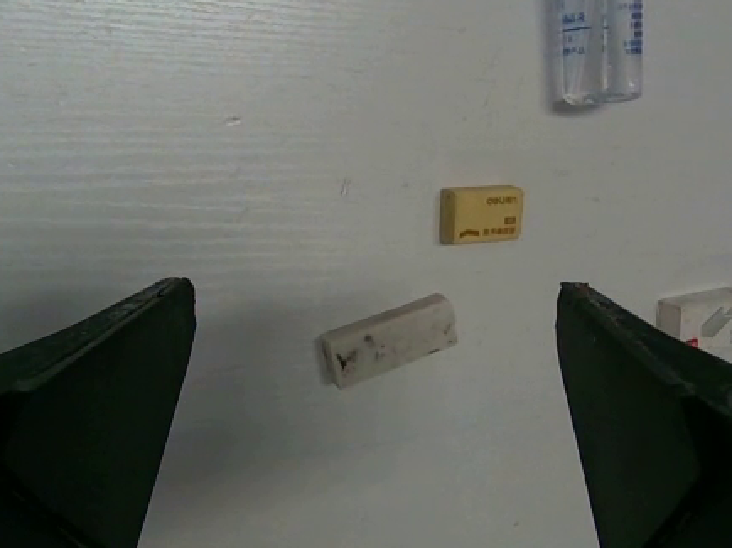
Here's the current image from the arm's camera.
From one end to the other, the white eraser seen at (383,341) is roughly 0.06 m.
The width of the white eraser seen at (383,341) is 0.02 m.
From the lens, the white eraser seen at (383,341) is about 0.26 m away.
